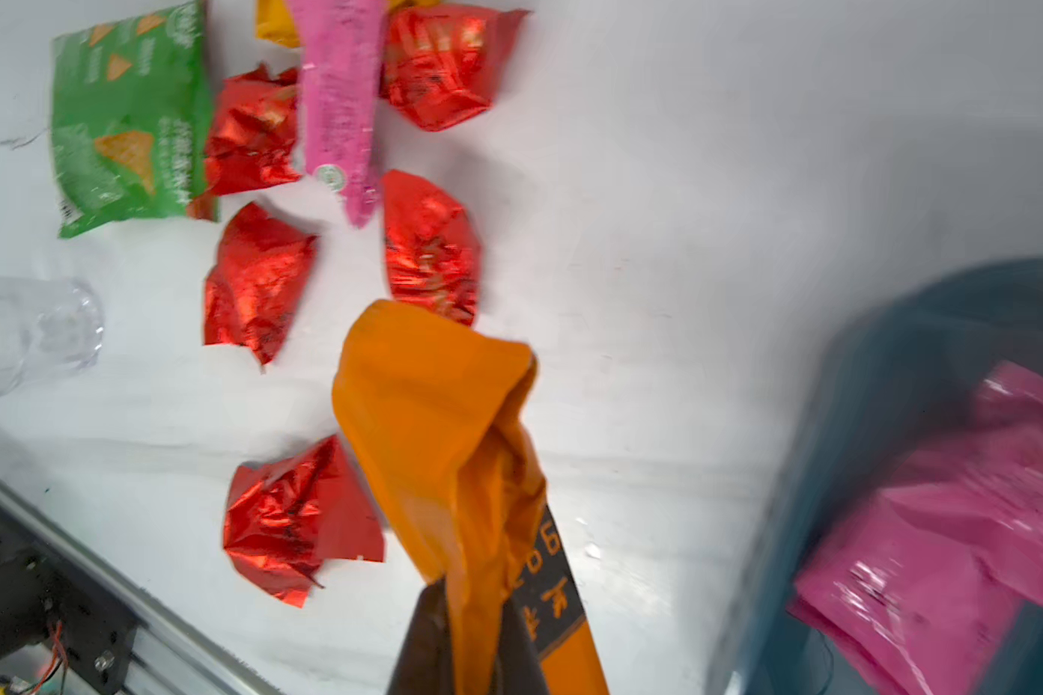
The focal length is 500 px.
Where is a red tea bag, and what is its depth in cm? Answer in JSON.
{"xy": [263, 250], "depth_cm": 29.2}
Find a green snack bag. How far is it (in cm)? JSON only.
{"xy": [129, 82], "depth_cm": 30.3}
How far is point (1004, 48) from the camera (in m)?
0.195
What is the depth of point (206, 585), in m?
0.353
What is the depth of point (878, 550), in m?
0.189
